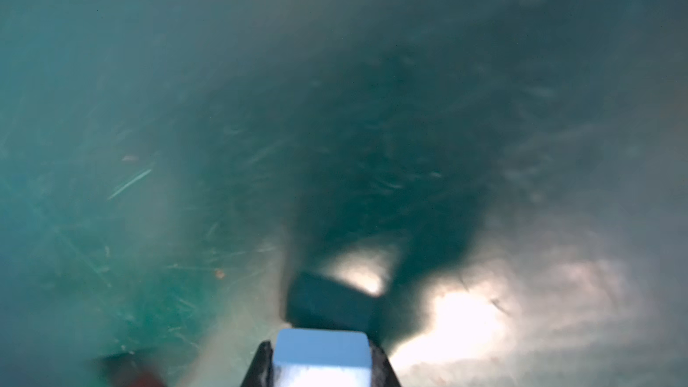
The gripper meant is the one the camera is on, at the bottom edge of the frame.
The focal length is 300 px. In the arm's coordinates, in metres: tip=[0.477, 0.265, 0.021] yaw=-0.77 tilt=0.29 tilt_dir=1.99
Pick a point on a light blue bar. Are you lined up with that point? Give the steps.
Light blue bar: at (322, 346)
Going straight down, the gripper lands at: (321, 378)
Error right in the image ~ 0.001 m
Error up in the image ~ 0.015 m
Image right, in the arm's axes = (cos(yaw), sin(yaw)) = (cos(-0.77), sin(-0.77)) = (0.718, -0.696)
Image up, in the arm's axes = (-sin(yaw), cos(yaw)) = (0.696, 0.718)
Move = error right * image right + error up * image up = 0.001 * (0.718, -0.696) + 0.015 * (0.696, 0.718) = (0.011, 0.010) m
Target = tip + move = (0.477, 0.265) + (0.011, 0.010) = (0.488, 0.275) m
Length of the move = sqrt(0.011**2 + 0.010**2) = 0.015 m
Lined up (within 0.02 m)? 0.015 < 0.02, so yes
